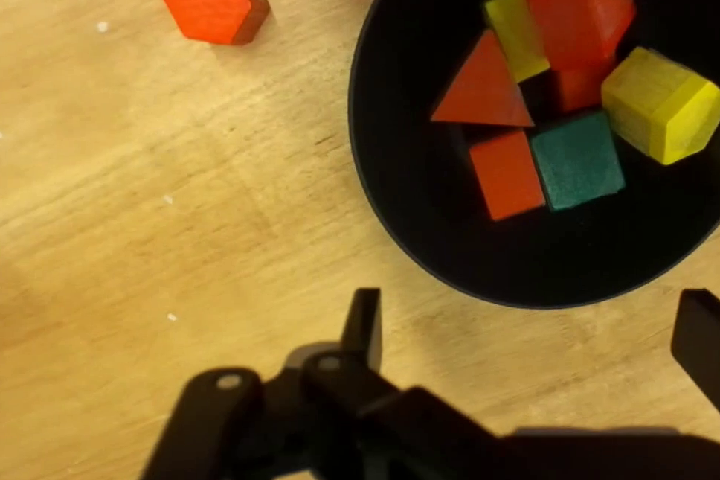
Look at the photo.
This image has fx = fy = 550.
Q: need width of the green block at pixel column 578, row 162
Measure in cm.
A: roughly 3.7 centimetres
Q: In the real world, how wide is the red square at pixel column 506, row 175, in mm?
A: roughly 27 millimetres
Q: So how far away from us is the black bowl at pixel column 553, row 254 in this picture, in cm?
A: roughly 28.1 centimetres
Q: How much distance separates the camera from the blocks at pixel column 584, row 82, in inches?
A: roughly 10.2 inches
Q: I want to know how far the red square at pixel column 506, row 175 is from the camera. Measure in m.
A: roughly 0.255 metres
